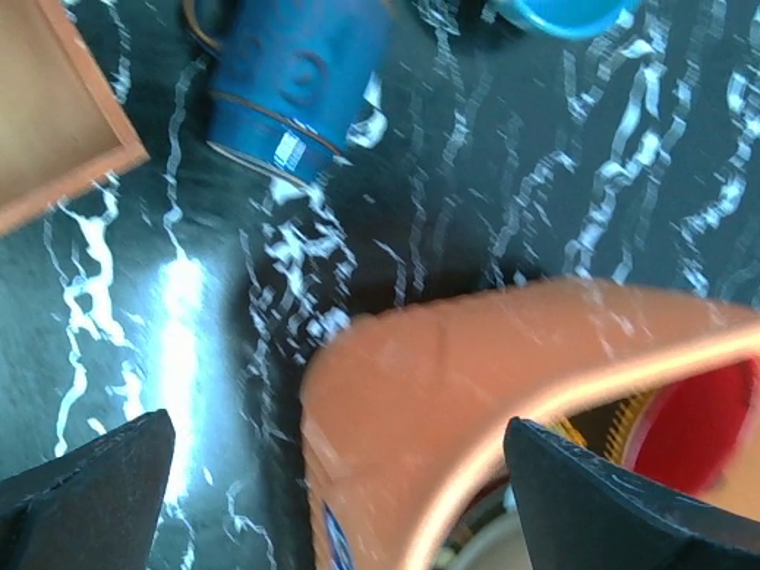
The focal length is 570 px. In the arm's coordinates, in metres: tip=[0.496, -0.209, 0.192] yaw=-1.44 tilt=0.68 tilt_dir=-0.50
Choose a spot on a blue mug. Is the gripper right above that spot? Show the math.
Blue mug: at (296, 88)
Going straight down, the gripper lands at: (199, 292)
Gap right in the image ≈ 0.030 m
Gap up in the image ≈ 0.094 m
Image right, in the arm's axes = (cos(yaw), sin(yaw)) = (cos(-1.44), sin(-1.44)) = (0.130, -0.991)
Image up, in the arm's axes = (-sin(yaw), cos(yaw)) = (0.991, 0.130)
Move = gap right × image right + gap up × image up = 0.030 × (0.130, -0.991) + 0.094 × (0.991, 0.130) = (0.097, -0.018) m
New position = tip + move = (0.496, -0.209) + (0.097, -0.018) = (0.593, -0.227) m
Length of the move = √(0.097² + (-0.018)²) = 0.099 m
Lined up (within 0.02 m)? 0.099 ≥ 0.02, so no
